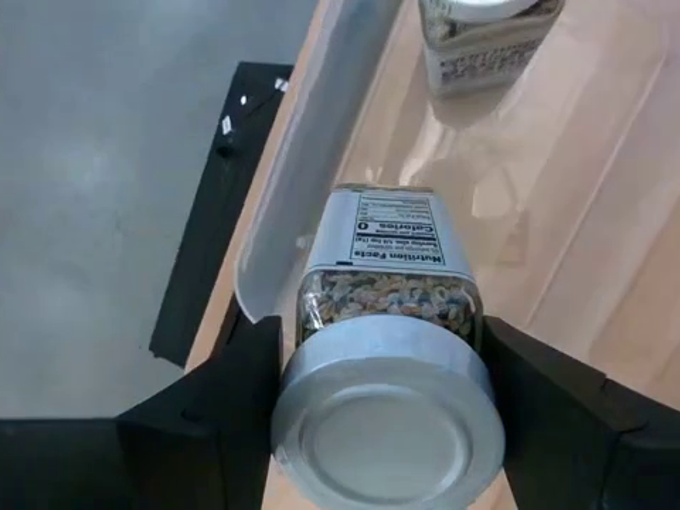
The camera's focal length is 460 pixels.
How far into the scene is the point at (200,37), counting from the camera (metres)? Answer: approximately 1.087 metres
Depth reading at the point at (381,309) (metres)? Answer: approximately 0.092 metres
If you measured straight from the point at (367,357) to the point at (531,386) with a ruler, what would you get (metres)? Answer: approximately 0.029 metres
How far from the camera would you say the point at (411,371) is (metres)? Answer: approximately 0.076 metres
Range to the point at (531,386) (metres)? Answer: approximately 0.079 metres
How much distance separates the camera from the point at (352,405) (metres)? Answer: approximately 0.080 metres
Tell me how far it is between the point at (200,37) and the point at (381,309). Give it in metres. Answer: approximately 1.179 metres
